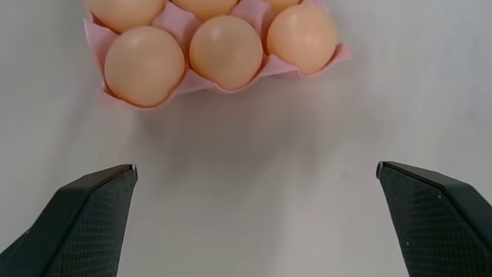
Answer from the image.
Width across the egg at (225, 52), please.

3.5 cm

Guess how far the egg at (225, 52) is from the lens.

16.7 cm

